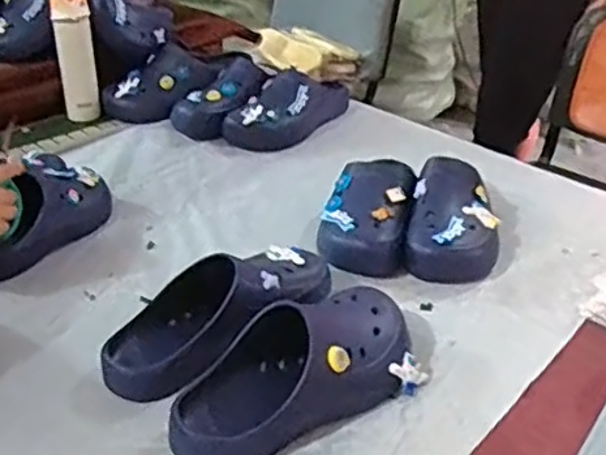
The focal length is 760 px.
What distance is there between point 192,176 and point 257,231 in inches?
9.21

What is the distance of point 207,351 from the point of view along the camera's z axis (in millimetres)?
778

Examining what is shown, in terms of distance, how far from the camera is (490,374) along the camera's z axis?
2.743 ft

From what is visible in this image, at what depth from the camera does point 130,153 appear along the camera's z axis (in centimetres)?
134.5

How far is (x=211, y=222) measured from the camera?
44.57 inches

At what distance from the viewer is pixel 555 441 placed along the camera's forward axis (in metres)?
0.755

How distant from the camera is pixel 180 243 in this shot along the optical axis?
1.076 metres

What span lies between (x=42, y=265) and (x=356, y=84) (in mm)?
1427

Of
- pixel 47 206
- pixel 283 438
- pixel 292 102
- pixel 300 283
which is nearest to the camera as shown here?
pixel 283 438

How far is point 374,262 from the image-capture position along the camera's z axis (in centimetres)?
98.1

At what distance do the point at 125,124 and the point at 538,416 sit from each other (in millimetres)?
965

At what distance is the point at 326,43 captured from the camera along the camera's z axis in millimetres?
2183

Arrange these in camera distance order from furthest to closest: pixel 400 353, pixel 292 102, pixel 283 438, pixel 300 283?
1. pixel 292 102
2. pixel 300 283
3. pixel 400 353
4. pixel 283 438

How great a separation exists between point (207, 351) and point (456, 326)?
0.311 meters

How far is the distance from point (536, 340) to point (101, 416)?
498 mm

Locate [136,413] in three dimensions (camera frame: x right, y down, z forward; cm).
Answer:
(-17.1, 19.1, 75.8)

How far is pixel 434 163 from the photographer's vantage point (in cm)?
110.7

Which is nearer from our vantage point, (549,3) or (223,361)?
(223,361)

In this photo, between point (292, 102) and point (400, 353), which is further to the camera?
point (292, 102)

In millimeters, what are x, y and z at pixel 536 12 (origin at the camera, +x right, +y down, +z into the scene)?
(621, -576, 2161)

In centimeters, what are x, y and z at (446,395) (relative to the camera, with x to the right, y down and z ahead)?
(14.8, 17.6, 80.0)

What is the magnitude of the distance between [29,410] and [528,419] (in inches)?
20.43

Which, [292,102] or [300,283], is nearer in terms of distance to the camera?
[300,283]
